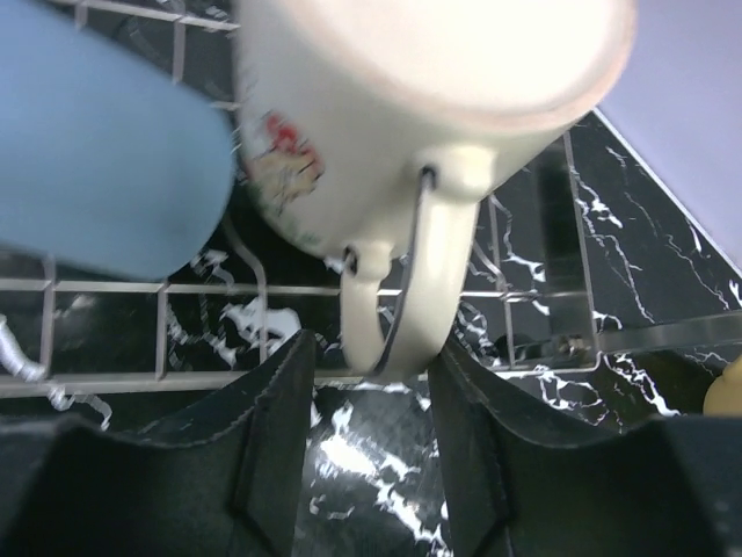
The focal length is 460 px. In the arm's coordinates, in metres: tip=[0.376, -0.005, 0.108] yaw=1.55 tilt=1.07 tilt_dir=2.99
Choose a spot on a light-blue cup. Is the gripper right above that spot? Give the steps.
Light-blue cup: pixel (117, 161)
Spot straight below the gripper: (370, 342)
Offset right in the image ≈ -0.081 m
Offset up in the image ≈ 0.056 m
Image right, in the arm's axes = (cos(yaw), sin(yaw)) = (cos(1.55), sin(1.55)) = (0.021, 1.000)
Image up, in the arm's axes = (-sin(yaw), cos(yaw)) = (-1.000, 0.021)
Move = offset right * image right + offset up * image up = -0.081 * (0.021, 1.000) + 0.056 * (-1.000, 0.021) = (-0.058, -0.080) m
Goal = tip + move = (0.376, -0.005) + (-0.058, -0.080) = (0.318, -0.085) m
Distance to move = sqrt((-0.058)^2 + (-0.080)^2) = 0.099 m
Lined up (within 0.02 m)? 0.099 >= 0.02, so no
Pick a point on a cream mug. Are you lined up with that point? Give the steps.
Cream mug: pixel (390, 110)
Spot straight below the gripper: (370, 342)
Offset right in the image ≈ -0.009 m (measured parallel to the ground, though from here the point appears right of the landing spot)
Offset up in the image ≈ 0.046 m
Image right, in the arm's axes = (cos(yaw), sin(yaw)) = (cos(1.55), sin(1.55)) = (0.021, 1.000)
Image up, in the arm's axes = (-sin(yaw), cos(yaw)) = (-1.000, 0.021)
Move = offset right * image right + offset up * image up = -0.009 * (0.021, 1.000) + 0.046 * (-1.000, 0.021) = (-0.046, -0.008) m
Goal = tip + move = (0.376, -0.005) + (-0.046, -0.008) = (0.330, -0.013) m
Distance to move = sqrt((-0.046)^2 + (-0.008)^2) = 0.047 m
Lined up (within 0.02 m)? 0.047 >= 0.02, so no
